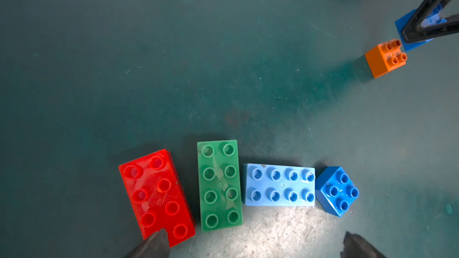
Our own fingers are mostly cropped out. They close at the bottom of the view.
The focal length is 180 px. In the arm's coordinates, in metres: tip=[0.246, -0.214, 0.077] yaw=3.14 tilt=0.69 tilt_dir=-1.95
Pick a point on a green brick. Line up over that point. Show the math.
Green brick: pixel (219, 184)
Where the gripper would land: (239, 223)
Offset right in the image ≈ -0.015 m
Offset up in the image ≈ 0.027 m
Image right, in the arm's axes = (cos(yaw), sin(yaw)) = (cos(3.14), sin(3.14)) = (-1.000, 0.002)
Image up, in the arm's axes = (-sin(yaw), cos(yaw)) = (-0.002, -1.000)
Move = offset right × image right + offset up × image up = -0.015 × (-1.000, 0.002) + 0.027 × (-0.002, -1.000) = (0.015, -0.027) m
Goal = tip + move = (0.246, -0.214) + (0.015, -0.027) = (0.261, -0.241) m
Distance to move = √(0.015² + (-0.027)²) = 0.031 m
Lined up before the move (within 0.02 m)? 0.031 ≥ 0.02, so no
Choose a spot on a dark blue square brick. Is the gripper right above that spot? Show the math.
Dark blue square brick: pixel (337, 190)
Where the gripper would land: (239, 223)
Offset right in the image ≈ 0.088 m
Offset up in the image ≈ 0.020 m
Image right, in the arm's axes = (cos(yaw), sin(yaw)) = (cos(3.14), sin(3.14)) = (-1.000, 0.002)
Image up, in the arm's axes = (-sin(yaw), cos(yaw)) = (-0.002, -1.000)
Move = offset right × image right + offset up × image up = 0.088 × (-1.000, 0.002) + 0.020 × (-0.002, -1.000) = (-0.088, -0.020) m
Goal = tip + move = (0.246, -0.214) + (-0.088, -0.020) = (0.158, -0.234) m
Distance to move = √((-0.088)² + (-0.020)²) = 0.090 m
Lined up (within 0.02 m)? 0.090 ≥ 0.02, so no
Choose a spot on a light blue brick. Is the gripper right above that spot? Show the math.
Light blue brick: pixel (279, 184)
Where the gripper would land: (239, 223)
Offset right in the image ≈ 0.035 m
Offset up in the image ≈ 0.026 m
Image right, in the arm's axes = (cos(yaw), sin(yaw)) = (cos(3.14), sin(3.14)) = (-1.000, 0.002)
Image up, in the arm's axes = (-sin(yaw), cos(yaw)) = (-0.002, -1.000)
Move = offset right × image right + offset up × image up = 0.035 × (-1.000, 0.002) + 0.026 × (-0.002, -1.000) = (-0.035, -0.026) m
Goal = tip + move = (0.246, -0.214) + (-0.035, -0.026) = (0.211, -0.240) m
Distance to move = √((-0.035)² + (-0.026)²) = 0.044 m
Lined up (within 0.02 m)? 0.044 ≥ 0.02, so no
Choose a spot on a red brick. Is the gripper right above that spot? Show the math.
Red brick: pixel (156, 196)
Where the gripper would land: (239, 223)
Offset right in the image ≈ -0.058 m
Offset up in the image ≈ 0.021 m
Image right, in the arm's axes = (cos(yaw), sin(yaw)) = (cos(3.14), sin(3.14)) = (-1.000, 0.002)
Image up, in the arm's axes = (-sin(yaw), cos(yaw)) = (-0.002, -1.000)
Move = offset right × image right + offset up × image up = -0.058 × (-1.000, 0.002) + 0.021 × (-0.002, -1.000) = (0.058, -0.021) m
Goal = tip + move = (0.246, -0.214) + (0.058, -0.021) = (0.304, -0.235) m
Distance to move = √(0.058² + (-0.021)²) = 0.062 m
Lined up (within 0.02 m)? 0.062 ≥ 0.02, so no
